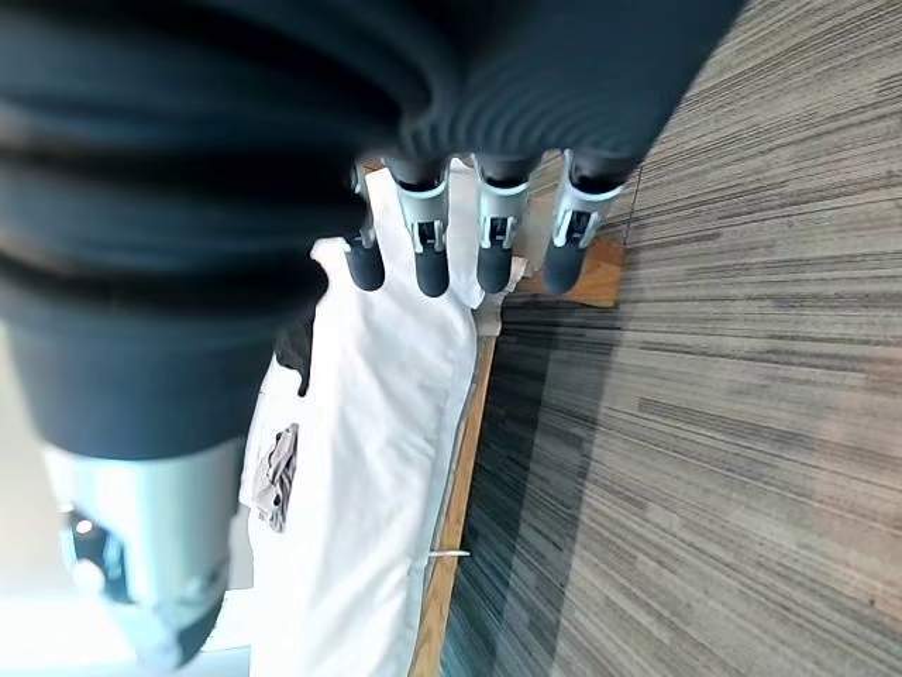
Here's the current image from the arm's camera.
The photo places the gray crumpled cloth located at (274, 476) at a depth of 92.7 cm.
